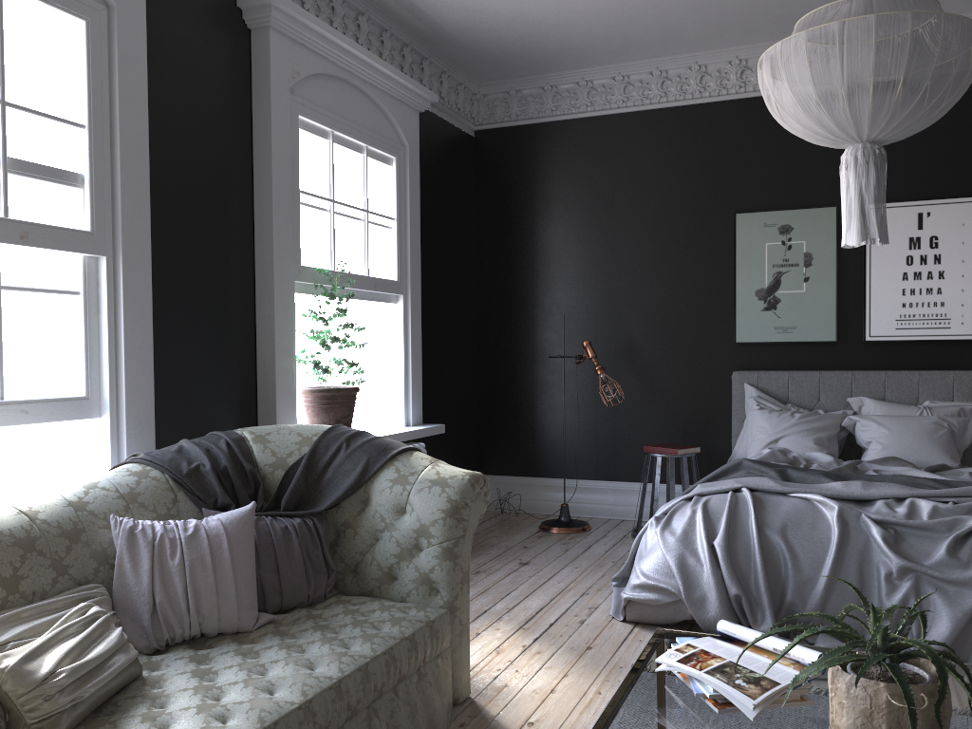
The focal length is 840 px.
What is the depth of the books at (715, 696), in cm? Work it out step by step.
Edges: (678, 679), (805, 691)
Real size ≈ 33.7 cm
Size in pixels = √((805 - 678)² + (691 - 679)²) = 128 px
Distance from the camera = focal length × real size / size in pixels = 840 × 33.7 / 128 = 221.2 cm
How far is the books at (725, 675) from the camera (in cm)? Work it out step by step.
Edges: (676, 648), (768, 692)
Real size ≈ 26.7 cm
Size in pixels = √((768 - 676)² + (692 - 648)²) = 102 px
Distance from the camera = focal length × real size / size in pixels = 840 × 26.7 / 102 = 219.9 cm
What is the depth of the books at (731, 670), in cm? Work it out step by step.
Edges: (677, 646), (767, 691)
Real size ≈ 26.6 cm
Size in pixels = √((767 - 677)² + (691 - 646)²) = 101 px
Distance from the camera = focal length × real size / size in pixels = 840 × 26.6 / 101 = 221.2 cm
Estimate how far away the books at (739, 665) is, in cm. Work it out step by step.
Edges: (660, 655), (797, 685)
Real size ≈ 37.1 cm
Size in pixels = √((797 - 660)² + (685 - 655)²) = 140 px
Distance from the camera = focal length × real size / size in pixels = 840 × 37.1 / 140 = 222.6 cm
